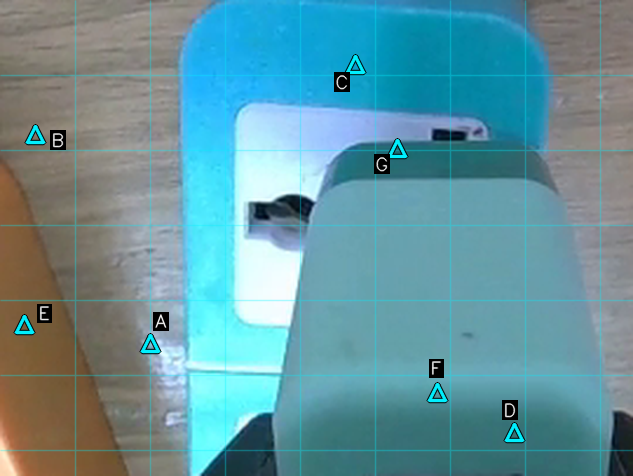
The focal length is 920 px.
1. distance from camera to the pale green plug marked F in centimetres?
Approximately 6.8 cm.
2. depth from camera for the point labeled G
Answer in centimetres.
Approximately 10.5 cm.
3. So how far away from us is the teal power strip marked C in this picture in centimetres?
Approximately 11.7 cm.
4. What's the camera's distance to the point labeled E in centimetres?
Approximately 15.9 cm.
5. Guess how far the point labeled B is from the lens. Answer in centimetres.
Approximately 15.9 cm.
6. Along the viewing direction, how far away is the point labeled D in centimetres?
Approximately 6.8 cm.
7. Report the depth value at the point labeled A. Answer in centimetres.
Approximately 17.6 cm.
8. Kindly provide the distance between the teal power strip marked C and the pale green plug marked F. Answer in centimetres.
Approximately 5.9 cm.
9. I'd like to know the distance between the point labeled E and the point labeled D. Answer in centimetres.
Approximately 11.0 cm.
